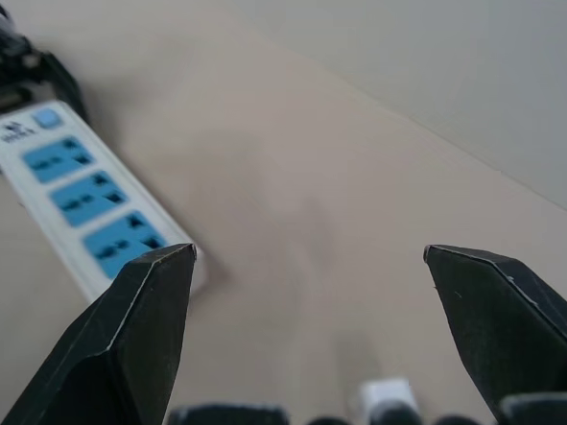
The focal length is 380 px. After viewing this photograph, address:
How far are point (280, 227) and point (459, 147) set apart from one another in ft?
0.60

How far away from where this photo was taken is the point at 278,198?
0.892 ft

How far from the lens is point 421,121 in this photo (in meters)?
0.34

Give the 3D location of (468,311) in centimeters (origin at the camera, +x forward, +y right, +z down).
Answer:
(8.3, 4.1, 2.2)

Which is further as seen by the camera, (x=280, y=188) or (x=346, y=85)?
(x=346, y=85)

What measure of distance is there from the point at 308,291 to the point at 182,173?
126mm

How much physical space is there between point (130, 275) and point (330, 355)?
15.6cm

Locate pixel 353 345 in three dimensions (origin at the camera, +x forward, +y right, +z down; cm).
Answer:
(20.8, 3.9, 7.4)

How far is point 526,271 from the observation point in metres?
0.07

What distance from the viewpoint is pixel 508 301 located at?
70 mm

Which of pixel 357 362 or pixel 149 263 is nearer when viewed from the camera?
pixel 149 263

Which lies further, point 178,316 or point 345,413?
point 345,413

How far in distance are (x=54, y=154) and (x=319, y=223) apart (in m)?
0.18

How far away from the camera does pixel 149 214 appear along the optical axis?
0.22m

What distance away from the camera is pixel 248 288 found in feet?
0.74

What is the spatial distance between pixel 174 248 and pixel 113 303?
3.0 cm

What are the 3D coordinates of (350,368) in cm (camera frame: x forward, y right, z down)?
(20.0, 3.6, 8.3)

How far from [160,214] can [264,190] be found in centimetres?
8.0

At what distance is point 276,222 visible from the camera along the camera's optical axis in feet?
0.85

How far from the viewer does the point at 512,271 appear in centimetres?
7.3

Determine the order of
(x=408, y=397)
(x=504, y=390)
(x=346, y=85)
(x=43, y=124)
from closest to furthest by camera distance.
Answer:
(x=504, y=390)
(x=408, y=397)
(x=43, y=124)
(x=346, y=85)

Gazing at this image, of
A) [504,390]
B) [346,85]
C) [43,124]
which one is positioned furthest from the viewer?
[346,85]

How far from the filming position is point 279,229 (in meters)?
0.26
